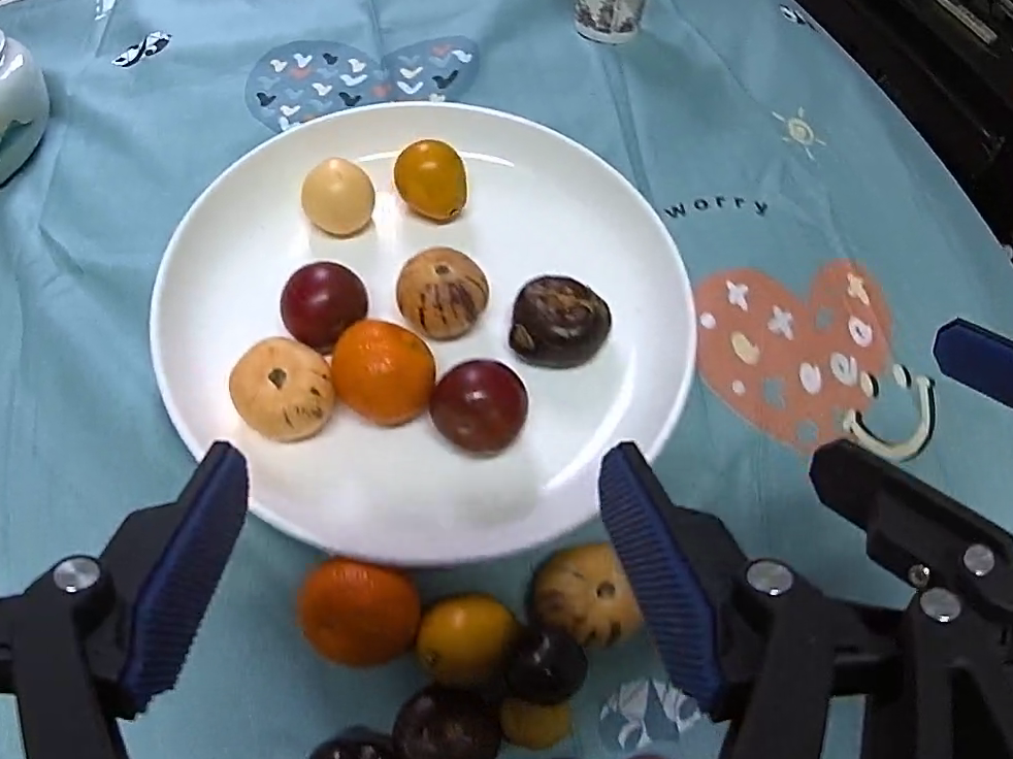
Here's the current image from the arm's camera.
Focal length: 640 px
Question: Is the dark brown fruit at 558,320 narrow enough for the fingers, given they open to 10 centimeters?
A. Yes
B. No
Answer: A

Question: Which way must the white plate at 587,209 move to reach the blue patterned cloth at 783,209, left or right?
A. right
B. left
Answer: A

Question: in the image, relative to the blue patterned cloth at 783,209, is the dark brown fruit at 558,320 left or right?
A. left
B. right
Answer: A

